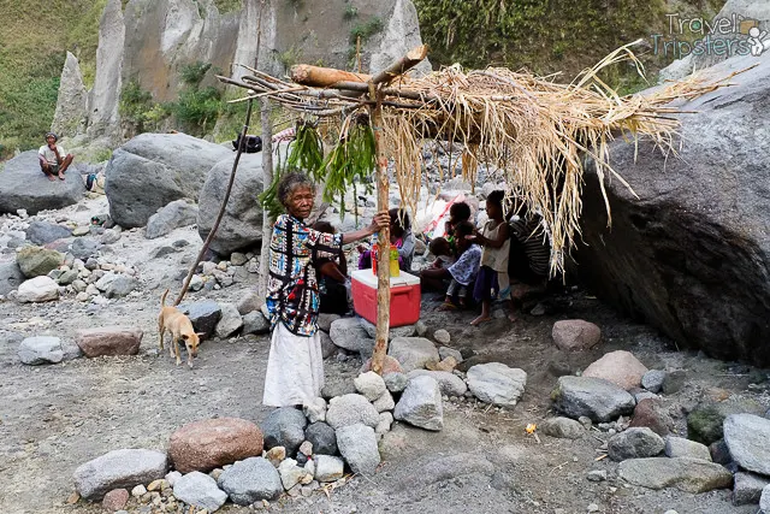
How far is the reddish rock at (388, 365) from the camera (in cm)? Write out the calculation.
Edges: (359, 372), (401, 365)
Real size ~ 31.6 cm
Apparent size = sqrt((401 - 359)**2 + (372 - 365)**2) = 43 px
Focal length ~ 700 px
Depth = focal length * real size / apparent size = 700 * 31.6 / 43 = 514.4 cm
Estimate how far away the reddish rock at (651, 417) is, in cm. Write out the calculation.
Edges: (632, 414), (672, 426)
Real size ~ 27.8 cm
Apparent size = sqrt((672 - 632)**2 + (426 - 414)**2) = 42 px
Depth = focal length * real size / apparent size = 700 * 27.8 / 42 = 463.3 cm
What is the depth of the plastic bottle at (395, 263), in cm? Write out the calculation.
Edges: (394, 245), (394, 277)
Real size ~ 28.2 cm
Apparent size = 277 - 245 = 32 px
Depth = focal length * real size / apparent size = 700 * 28.2 / 32 = 616.9 cm
